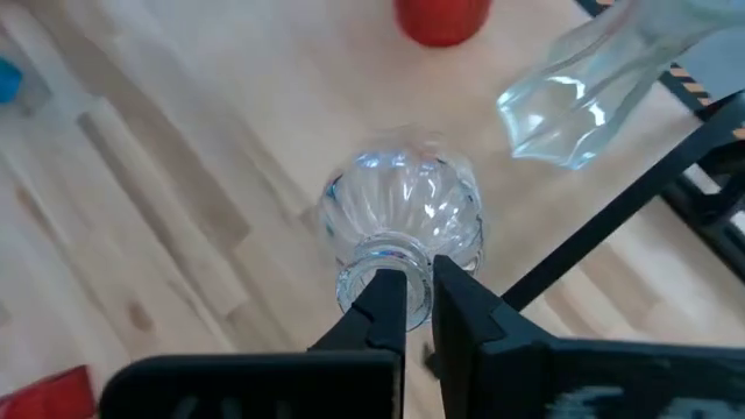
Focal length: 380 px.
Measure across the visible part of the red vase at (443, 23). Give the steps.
Actual size: about 4.9 cm
Edge pixels: (398, 23), (483, 23)
Size in the image = 483 - 398 = 85 px
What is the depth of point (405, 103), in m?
0.226
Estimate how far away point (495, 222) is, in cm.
21.3
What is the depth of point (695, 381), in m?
0.035
